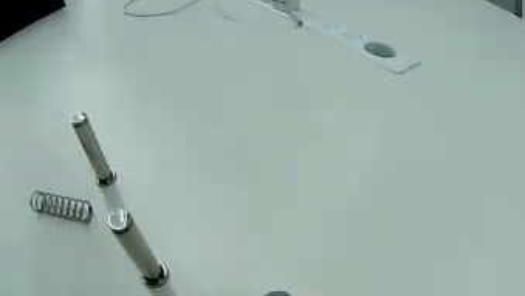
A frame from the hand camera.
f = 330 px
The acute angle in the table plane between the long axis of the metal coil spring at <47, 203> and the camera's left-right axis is 7°.
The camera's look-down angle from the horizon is 44°.
